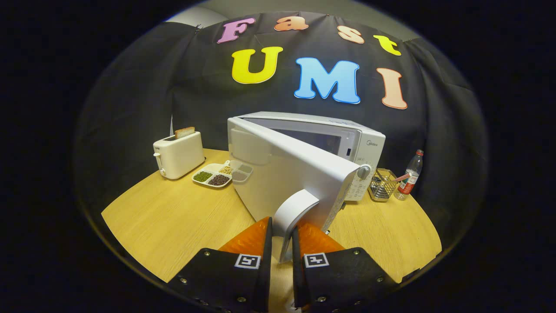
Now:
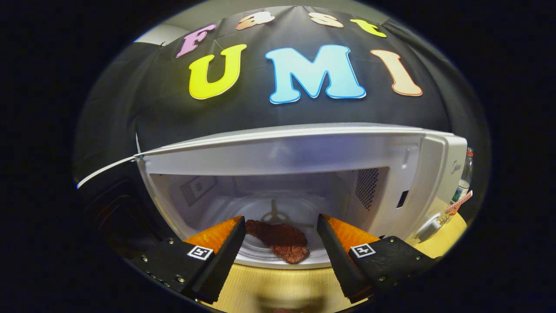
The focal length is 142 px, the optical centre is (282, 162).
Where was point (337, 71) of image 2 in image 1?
[344, 82]
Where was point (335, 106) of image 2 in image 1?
[337, 106]
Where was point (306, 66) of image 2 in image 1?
[323, 75]
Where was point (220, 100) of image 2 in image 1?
[256, 86]
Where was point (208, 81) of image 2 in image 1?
[249, 70]
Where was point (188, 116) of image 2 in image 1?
[229, 94]
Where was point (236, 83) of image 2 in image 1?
[272, 77]
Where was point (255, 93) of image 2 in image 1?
[284, 87]
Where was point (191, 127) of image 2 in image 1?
[231, 103]
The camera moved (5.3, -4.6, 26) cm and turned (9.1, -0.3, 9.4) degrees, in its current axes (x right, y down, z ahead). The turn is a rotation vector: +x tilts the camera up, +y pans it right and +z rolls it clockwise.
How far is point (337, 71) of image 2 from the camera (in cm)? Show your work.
Match in image 1: (344, 82)
Lens distortion: too large to triangulate
Depth ≈ 38.3 cm
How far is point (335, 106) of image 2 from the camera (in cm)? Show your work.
Match in image 1: (337, 106)
Lens distortion: too large to triangulate
Depth ≈ 43.0 cm
